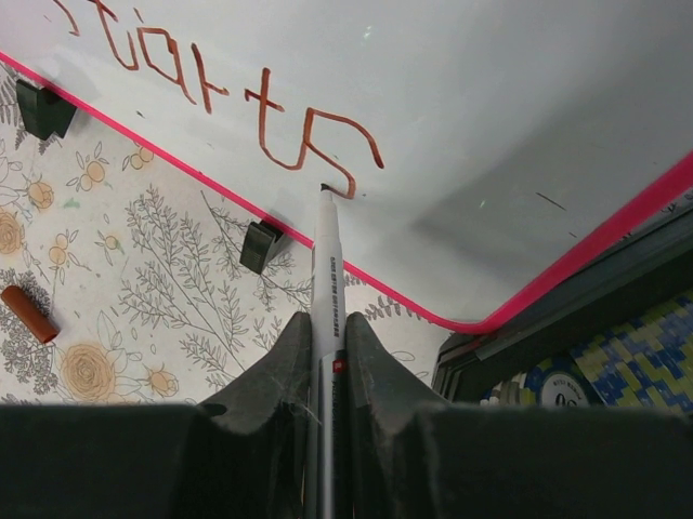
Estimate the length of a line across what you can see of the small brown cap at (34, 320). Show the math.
True size: about 4.4 cm
Endpoints: (5, 288), (52, 339)
Size in pixels = sqrt((52 - 5)^2 + (339 - 288)^2) = 69 px
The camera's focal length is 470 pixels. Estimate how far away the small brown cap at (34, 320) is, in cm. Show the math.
Depth = focal length * true size / size in pixels = 470 * 4.4 / 69 = 30.0 cm
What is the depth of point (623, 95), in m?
0.098
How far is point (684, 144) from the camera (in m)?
0.098
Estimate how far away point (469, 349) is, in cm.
19.0
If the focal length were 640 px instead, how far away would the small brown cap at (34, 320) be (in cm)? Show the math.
Depth = focal length * true size / size in pixels = 640 * 4.4 / 69 = 40.8 cm
